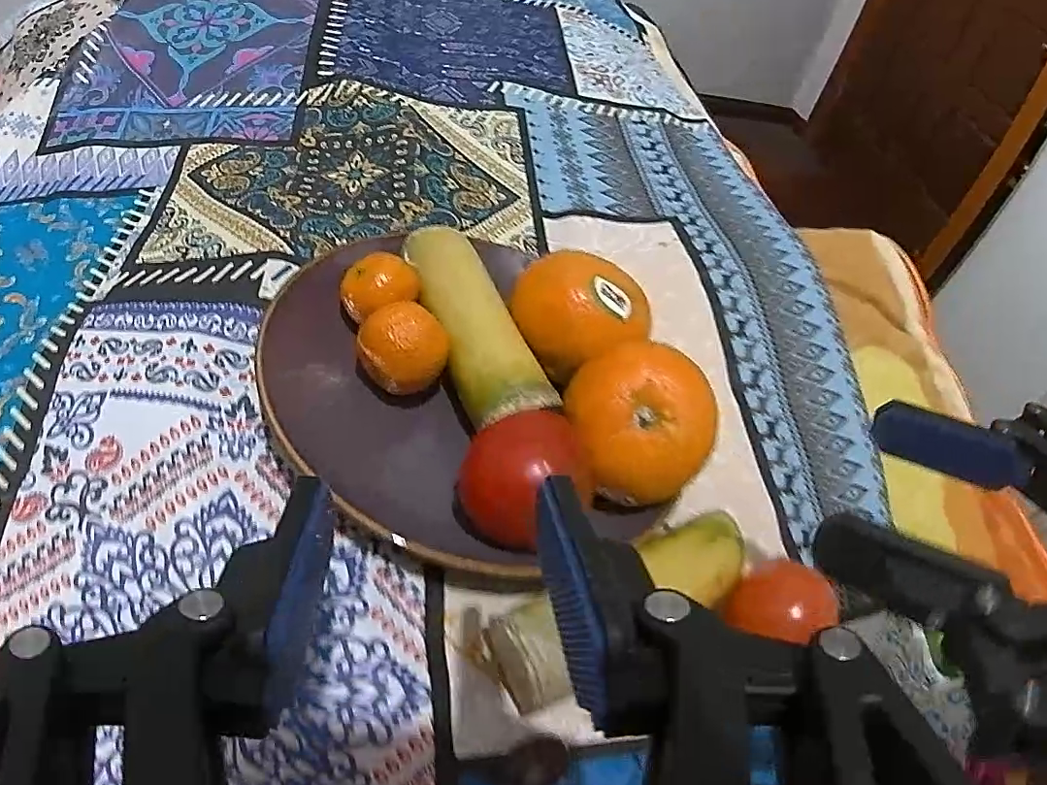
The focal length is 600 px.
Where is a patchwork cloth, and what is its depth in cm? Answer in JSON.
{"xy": [28, 278], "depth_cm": 27.2}
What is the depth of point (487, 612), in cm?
19.3
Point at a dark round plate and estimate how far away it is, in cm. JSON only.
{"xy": [389, 457], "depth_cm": 22.4}
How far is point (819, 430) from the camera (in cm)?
27.3
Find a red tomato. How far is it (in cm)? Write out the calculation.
Location: (524, 448)
Edge pixels: (470, 522), (573, 431)
Size in pixels = √((573 - 470)² + (522 - 431)²) = 137 px
Physical size ≈ 4.7 cm
Depth = focal length · physical size / size in pixels = 600 · 4.7 / 137 = 20.6 cm
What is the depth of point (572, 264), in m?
0.26
